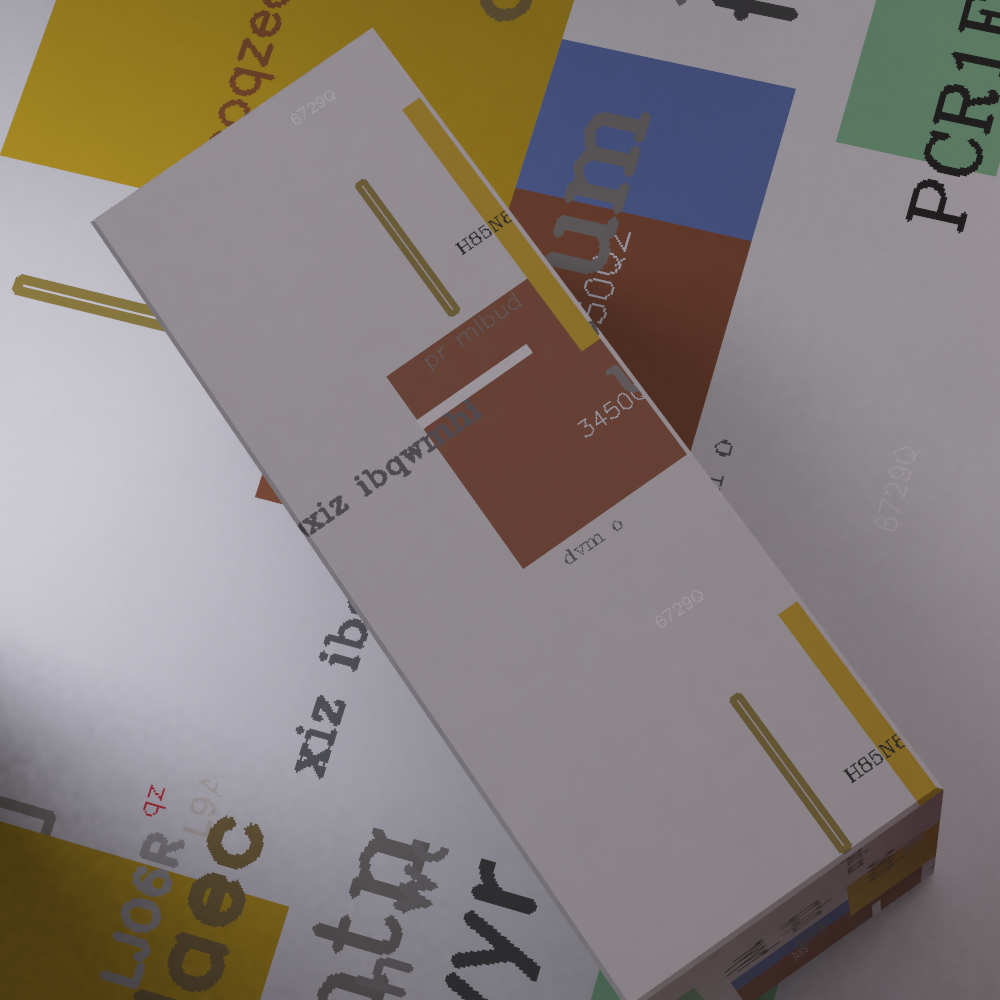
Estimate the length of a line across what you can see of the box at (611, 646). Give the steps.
Actual size ≈ 18.9 cm
Edge pixels: (245, 116), (821, 951)
Size in pixels = √((821 − 245)² + (951 − 116)²) = 1014 px
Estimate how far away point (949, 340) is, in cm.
53.0
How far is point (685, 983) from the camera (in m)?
0.41
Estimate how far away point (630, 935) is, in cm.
40.4
